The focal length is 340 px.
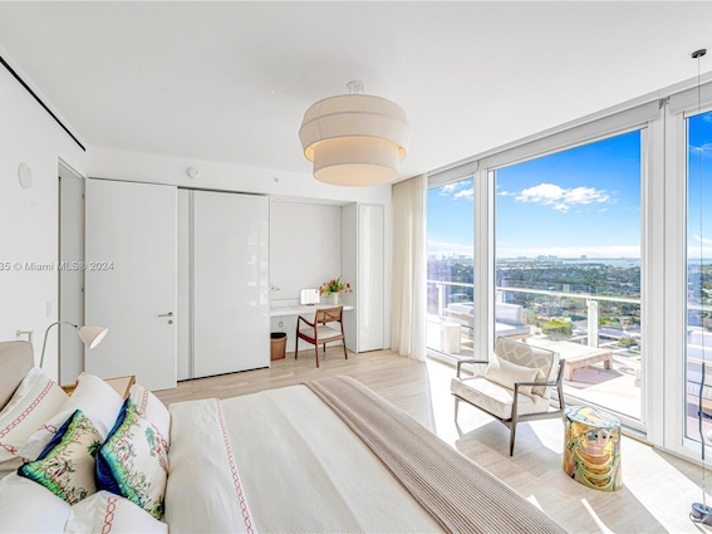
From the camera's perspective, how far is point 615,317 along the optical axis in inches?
115

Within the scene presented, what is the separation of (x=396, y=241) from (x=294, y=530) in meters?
4.32

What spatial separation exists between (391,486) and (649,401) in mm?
2441

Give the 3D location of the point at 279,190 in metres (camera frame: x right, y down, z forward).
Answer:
(-1.00, -1.01, 4.47)

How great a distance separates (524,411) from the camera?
8.44 ft

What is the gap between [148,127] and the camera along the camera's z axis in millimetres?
3015

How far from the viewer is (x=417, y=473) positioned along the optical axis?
146cm

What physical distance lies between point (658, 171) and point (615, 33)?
1.32 m

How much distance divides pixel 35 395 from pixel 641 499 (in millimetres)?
3271

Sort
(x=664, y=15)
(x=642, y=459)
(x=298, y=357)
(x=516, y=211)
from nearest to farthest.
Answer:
(x=664, y=15) → (x=642, y=459) → (x=516, y=211) → (x=298, y=357)

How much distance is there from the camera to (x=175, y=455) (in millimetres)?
1427

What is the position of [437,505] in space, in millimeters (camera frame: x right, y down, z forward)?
(305, 890, 1275)

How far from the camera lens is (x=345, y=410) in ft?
6.68

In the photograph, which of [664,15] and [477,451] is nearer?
[664,15]

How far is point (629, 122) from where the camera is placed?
8.85 feet

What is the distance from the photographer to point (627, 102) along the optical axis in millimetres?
2612

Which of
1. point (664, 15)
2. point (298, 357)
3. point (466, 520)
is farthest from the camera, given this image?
point (298, 357)

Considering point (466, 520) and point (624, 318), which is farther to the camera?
point (624, 318)

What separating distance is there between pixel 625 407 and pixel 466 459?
7.44 feet

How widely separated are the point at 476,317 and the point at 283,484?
324cm

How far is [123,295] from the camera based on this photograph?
3.49 m

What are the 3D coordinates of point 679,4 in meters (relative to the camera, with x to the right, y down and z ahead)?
(1.48, -1.20, 1.56)

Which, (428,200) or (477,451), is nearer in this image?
(477,451)
